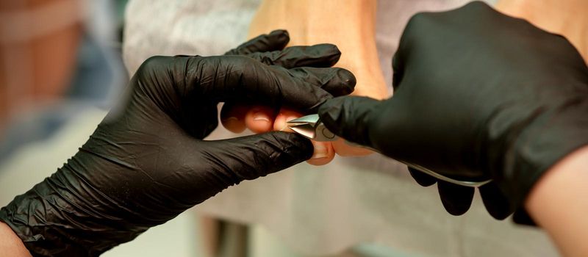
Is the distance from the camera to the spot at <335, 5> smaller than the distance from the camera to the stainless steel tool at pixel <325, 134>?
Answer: No
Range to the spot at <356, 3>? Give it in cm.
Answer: Maybe 59.9 cm.
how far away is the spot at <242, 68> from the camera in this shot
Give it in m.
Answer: Maybe 0.518 m.
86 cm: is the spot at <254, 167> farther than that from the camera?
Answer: No
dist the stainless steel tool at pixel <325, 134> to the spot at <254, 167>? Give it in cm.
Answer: The distance is about 4.7 cm.
